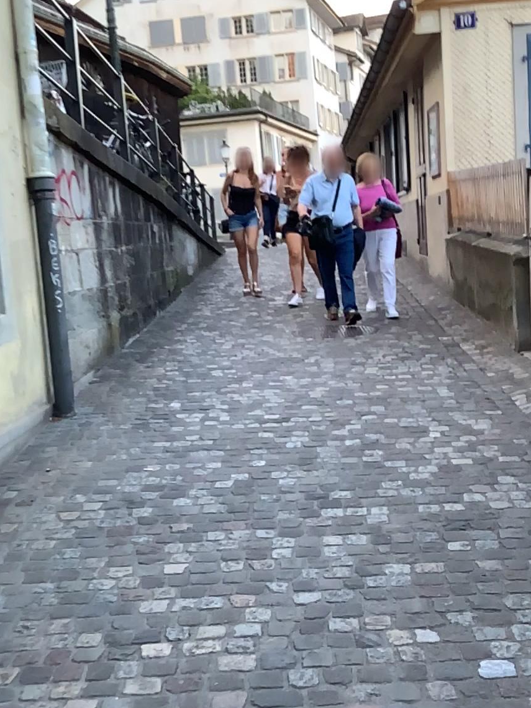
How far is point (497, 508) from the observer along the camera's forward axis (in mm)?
3890

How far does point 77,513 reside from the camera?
4.07 metres

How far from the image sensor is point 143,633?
2951mm

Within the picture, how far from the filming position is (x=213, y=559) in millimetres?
3510

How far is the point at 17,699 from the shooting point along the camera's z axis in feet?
8.58

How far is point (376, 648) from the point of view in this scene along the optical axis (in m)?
2.79

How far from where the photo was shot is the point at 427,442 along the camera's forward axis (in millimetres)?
4851
